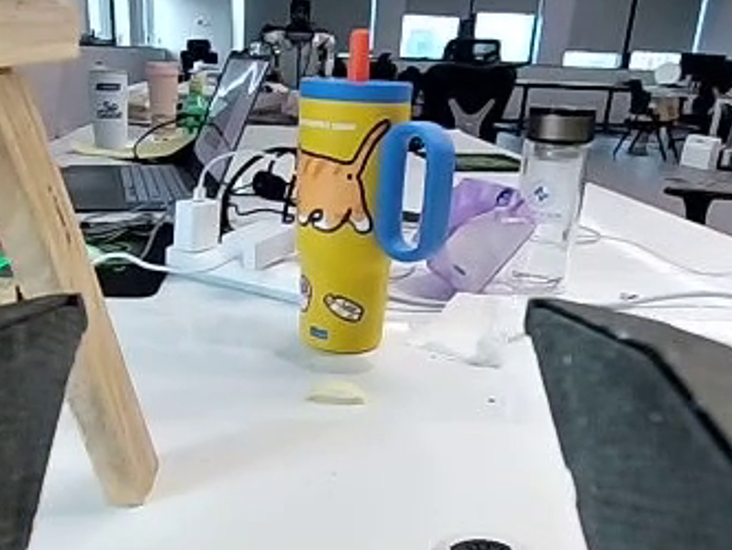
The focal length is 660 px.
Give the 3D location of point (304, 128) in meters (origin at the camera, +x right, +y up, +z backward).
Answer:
(-0.045, 0.106, -0.478)

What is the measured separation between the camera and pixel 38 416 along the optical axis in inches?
3.24

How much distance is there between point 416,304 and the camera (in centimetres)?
63.5

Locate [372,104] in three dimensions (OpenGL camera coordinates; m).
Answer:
(0.004, 0.117, -0.456)

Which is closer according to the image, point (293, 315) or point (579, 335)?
point (579, 335)

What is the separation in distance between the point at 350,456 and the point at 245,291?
0.28m

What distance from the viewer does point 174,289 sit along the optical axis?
0.62m

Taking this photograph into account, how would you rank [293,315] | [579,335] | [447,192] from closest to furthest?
[579,335] → [447,192] → [293,315]

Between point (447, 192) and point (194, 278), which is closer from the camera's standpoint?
point (447, 192)

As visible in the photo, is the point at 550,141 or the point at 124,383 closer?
the point at 124,383

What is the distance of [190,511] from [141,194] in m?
0.70

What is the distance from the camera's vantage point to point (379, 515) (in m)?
0.34

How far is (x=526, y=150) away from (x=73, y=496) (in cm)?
52.6

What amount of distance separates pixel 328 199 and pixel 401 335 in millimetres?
147

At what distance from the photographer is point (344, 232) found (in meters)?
0.48

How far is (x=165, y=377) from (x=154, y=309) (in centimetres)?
13.4

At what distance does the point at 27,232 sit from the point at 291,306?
38.5cm

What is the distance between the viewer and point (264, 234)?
0.62m

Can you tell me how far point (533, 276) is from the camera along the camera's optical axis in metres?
0.69

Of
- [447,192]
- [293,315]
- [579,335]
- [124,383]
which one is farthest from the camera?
[293,315]

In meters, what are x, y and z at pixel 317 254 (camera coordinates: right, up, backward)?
(-0.037, 0.016, -0.495)

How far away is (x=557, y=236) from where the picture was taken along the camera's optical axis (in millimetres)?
682

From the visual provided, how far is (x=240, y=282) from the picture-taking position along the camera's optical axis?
0.61 metres
